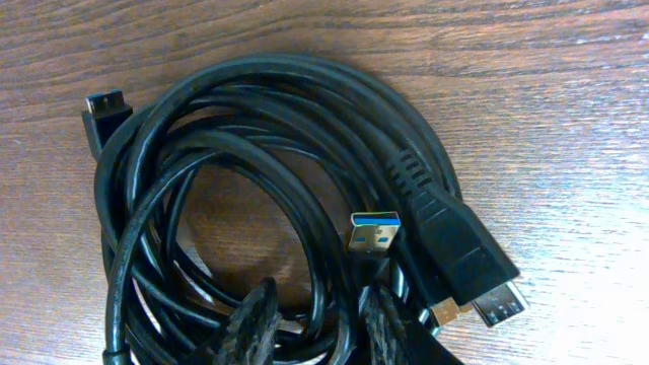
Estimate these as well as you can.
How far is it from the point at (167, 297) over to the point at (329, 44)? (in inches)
4.1 inches
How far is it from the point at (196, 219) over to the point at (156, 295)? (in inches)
1.4 inches
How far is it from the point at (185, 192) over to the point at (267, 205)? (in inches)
1.2 inches
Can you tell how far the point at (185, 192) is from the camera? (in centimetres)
12.3 centimetres
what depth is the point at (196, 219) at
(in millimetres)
140 millimetres
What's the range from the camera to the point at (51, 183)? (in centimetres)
16.5 centimetres
